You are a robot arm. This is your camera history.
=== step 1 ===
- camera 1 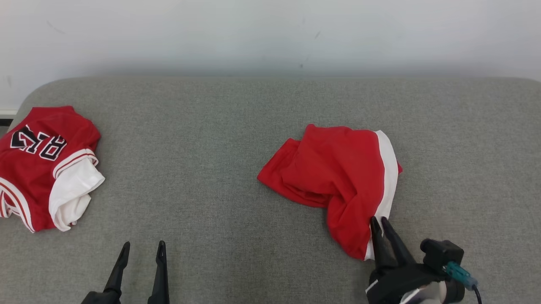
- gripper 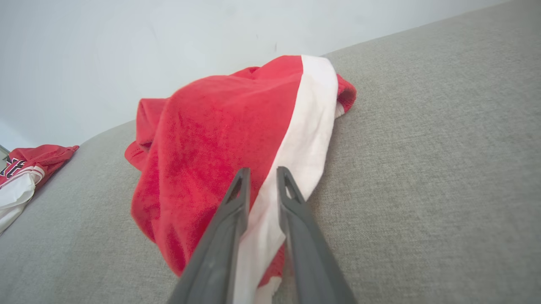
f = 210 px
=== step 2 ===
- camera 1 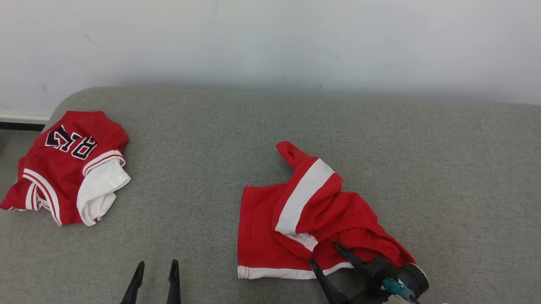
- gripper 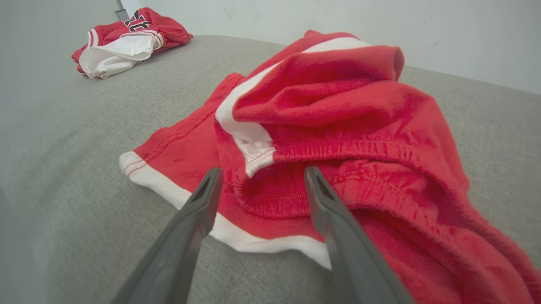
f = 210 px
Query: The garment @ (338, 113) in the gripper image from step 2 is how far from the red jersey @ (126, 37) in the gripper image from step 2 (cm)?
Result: 42.1 cm
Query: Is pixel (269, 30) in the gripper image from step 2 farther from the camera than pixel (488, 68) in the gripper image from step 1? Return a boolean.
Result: true
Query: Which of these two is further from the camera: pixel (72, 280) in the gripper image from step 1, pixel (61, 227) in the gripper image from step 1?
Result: pixel (61, 227) in the gripper image from step 1
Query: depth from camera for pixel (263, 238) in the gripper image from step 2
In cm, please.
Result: 12.4 cm
